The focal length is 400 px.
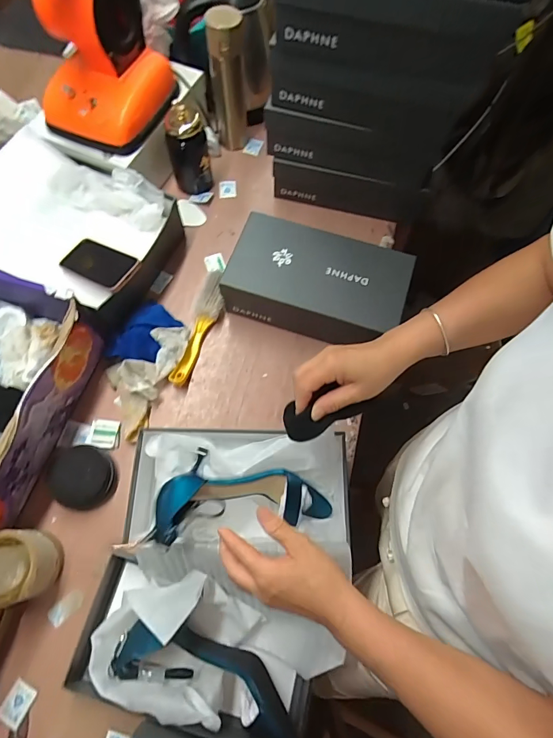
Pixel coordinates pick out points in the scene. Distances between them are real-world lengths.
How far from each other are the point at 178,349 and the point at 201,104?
52.4cm

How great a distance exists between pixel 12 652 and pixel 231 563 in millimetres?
382

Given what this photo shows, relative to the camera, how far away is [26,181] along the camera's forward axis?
69.0 centimetres

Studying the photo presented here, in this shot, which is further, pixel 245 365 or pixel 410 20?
pixel 245 365

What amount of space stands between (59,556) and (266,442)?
0.34m

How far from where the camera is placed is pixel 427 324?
44.2cm

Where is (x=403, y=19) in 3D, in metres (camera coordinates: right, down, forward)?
(0.162, -0.447, 0.509)

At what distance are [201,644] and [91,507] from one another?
249mm

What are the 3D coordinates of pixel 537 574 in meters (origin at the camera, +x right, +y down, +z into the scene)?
(0.157, 0.124, 0.239)

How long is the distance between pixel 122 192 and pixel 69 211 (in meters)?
0.11

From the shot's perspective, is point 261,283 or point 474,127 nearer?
point 261,283

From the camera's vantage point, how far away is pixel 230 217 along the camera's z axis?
32.22 inches

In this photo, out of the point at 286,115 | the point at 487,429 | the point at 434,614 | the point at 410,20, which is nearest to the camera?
the point at 487,429

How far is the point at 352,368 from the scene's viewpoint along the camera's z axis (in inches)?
16.90

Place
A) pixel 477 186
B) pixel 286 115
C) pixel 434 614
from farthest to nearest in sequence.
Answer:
pixel 477 186, pixel 286 115, pixel 434 614

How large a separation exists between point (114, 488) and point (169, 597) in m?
0.22

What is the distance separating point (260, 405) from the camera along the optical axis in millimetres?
673

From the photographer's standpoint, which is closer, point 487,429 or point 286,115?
point 487,429

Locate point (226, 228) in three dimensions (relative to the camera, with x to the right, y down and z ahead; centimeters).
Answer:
(-10.1, -28.3, 80.4)

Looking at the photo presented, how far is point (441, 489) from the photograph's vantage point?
40.0 centimetres

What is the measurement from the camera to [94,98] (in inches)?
26.60

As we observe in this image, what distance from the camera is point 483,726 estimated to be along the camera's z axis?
11.71 inches

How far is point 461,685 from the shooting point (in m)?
0.32
